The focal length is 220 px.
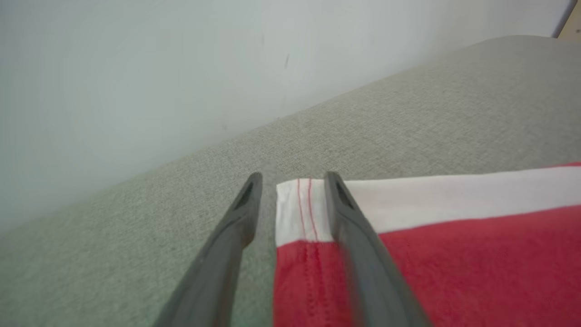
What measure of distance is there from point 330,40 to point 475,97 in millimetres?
252

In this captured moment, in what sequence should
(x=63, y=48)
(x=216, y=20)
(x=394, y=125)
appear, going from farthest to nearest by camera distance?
(x=216, y=20) → (x=63, y=48) → (x=394, y=125)

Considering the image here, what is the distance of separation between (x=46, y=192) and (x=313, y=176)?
340 mm

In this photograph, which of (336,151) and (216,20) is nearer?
(336,151)

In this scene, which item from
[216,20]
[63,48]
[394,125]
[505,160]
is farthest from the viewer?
[216,20]

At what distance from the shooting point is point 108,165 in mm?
280

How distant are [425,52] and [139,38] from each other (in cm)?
53.2

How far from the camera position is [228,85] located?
30.9cm

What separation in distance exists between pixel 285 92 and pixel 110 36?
0.753 ft

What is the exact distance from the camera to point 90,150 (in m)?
0.260

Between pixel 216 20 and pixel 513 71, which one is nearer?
pixel 513 71

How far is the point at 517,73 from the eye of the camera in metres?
0.203

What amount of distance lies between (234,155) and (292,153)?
4.4 centimetres

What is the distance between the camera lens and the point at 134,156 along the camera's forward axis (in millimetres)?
291

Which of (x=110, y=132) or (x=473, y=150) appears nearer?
(x=473, y=150)

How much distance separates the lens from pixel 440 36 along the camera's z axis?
46.7 centimetres

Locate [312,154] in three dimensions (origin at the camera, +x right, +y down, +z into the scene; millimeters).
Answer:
(13, -12, 134)

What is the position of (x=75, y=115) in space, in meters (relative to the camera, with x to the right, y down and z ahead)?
(-0.239, -0.066, 0.236)

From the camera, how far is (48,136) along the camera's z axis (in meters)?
0.231

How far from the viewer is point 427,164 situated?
0.400ft

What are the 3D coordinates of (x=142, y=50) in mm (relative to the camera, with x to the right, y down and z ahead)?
(-164, -137, 239)

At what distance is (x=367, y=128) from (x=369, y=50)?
333 millimetres

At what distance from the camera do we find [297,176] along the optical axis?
0.129 meters
